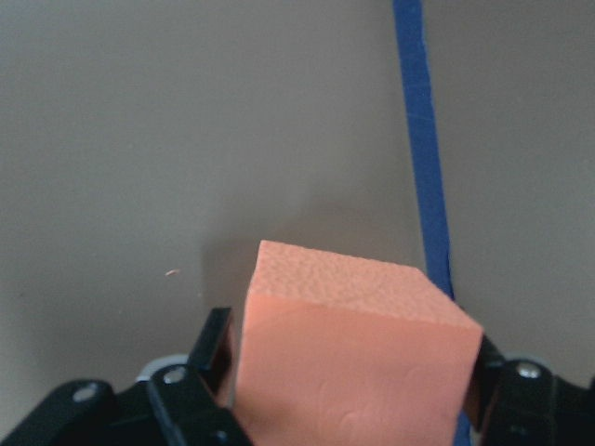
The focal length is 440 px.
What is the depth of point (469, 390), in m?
0.13
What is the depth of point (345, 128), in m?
0.16
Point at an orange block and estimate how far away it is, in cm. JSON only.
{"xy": [358, 355], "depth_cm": 11.6}
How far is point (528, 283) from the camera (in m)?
0.17
